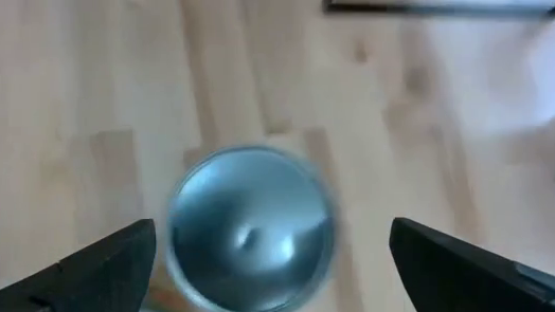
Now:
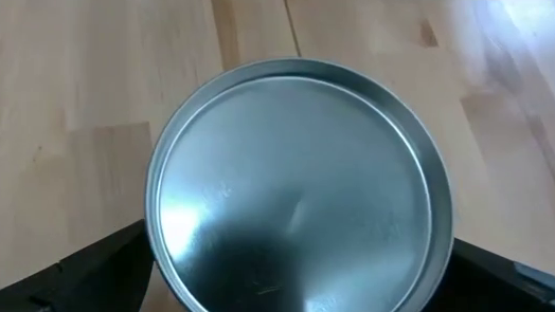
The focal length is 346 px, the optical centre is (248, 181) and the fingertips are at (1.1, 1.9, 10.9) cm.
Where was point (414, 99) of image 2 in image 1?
[343, 108]
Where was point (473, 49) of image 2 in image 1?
[396, 65]
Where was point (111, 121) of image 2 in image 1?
[102, 127]
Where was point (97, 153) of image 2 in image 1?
[92, 155]
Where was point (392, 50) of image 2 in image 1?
[329, 65]
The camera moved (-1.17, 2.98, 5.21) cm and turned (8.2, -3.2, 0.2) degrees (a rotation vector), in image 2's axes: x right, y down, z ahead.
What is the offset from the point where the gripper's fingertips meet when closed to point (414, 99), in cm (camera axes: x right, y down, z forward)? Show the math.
Match in image 1: (343, 108)
Lens distortion: small
Corrected for the turn = (343, 108) rotated by (-8.2, 3.2, -0.2) degrees = (362, 157)
Parallax in y = 157 − 99 = 58 px
Pixels from centre = 157 − 181 = -24 px
Depth = (focal length × move down − pixels from centre × move ahead) / parallax = (346 × 2.98 − (-24) × 5.21) / 58 = (1031.08 − (-125.04)) / 58 = 1156.12 / 58 = 19.9 cm
Right of the camera = (x − centre x) × depth / focal length = (414 − 248) × 19.9 / 346 = 9.5 cm
Down from the camera = (y − centre y) × depth / focal length = (99 − 181) × 19.9 / 346 = -4.7 cm
Offset = (right, down, depth) − fingertips = (9.5, -4.7, 19.9) − (1.1, 1.9, 10.9) = (8.4, -6.6, 9.0) cm
Between the fingers? no
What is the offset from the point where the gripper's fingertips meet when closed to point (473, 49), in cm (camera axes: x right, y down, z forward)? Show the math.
Match in image 1: (396, 65)
Lens distortion: small
Corrected for the turn = (396, 65) rotated by (-8.2, 3.2, -0.2) degrees = (413, 115)
Parallax in y = 115 − 49 = 66 px
Pixels from centre = 115 − 181 = -66 px
Depth = (focal length × move down − pixels from centre × move ahead) / parallax = (346 × 2.98 − (-66) × 5.21) / 66 = (1031.08 − (-343.86)) / 66 = 1374.94 / 66 = 20.8 cm
Right of the camera ≈ 13.8 cm
Down from the camera ≈ -8.1 cm
Offset = (right, down, depth) − fingertips = (13.8, -8.1, 20.8) − (1.1, 1.9, 10.9) = (12.7, -10.0, 9.9) cm
Between the fingers? no
